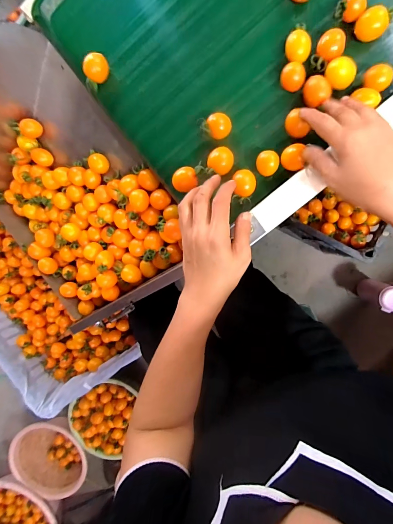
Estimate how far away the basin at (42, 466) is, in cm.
94.7
